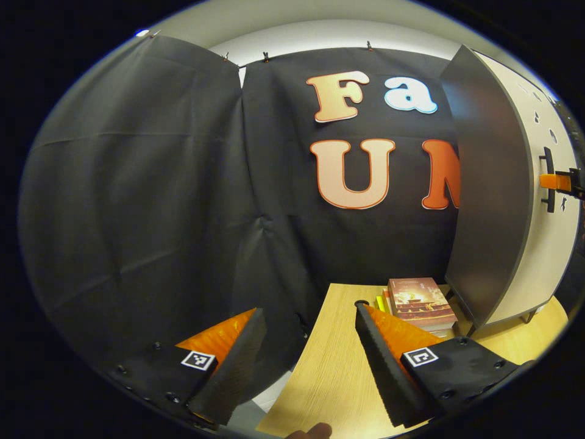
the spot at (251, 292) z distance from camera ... 78.1 centimetres
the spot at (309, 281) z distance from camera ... 96.4 centimetres
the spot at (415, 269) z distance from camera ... 71.0 centimetres
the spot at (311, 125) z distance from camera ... 74.8 centimetres
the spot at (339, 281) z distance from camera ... 88.5 centimetres
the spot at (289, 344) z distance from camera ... 91.5 centimetres
